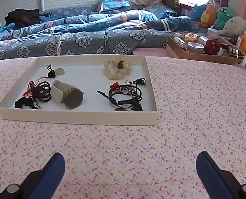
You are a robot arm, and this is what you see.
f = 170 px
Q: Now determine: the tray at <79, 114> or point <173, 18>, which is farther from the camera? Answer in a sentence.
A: Given the tray at <79, 114> and point <173, 18>, the farther one from the lens is point <173, 18>.
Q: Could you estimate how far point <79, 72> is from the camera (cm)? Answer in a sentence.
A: Point <79, 72> is at a depth of 46.5cm.
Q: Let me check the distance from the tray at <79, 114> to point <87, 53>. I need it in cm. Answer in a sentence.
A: The real-world distance between the tray at <79, 114> and point <87, 53> is approximately 63.1cm.
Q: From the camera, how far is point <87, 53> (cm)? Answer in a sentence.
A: From the look of it, point <87, 53> is 85.8cm from the camera.
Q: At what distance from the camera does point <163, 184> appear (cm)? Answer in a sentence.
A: The depth of point <163, 184> is 21.8cm.
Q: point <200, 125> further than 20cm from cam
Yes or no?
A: Yes
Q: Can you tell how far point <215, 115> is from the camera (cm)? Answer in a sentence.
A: In camera coordinates, point <215, 115> has a depth of 33.2cm.
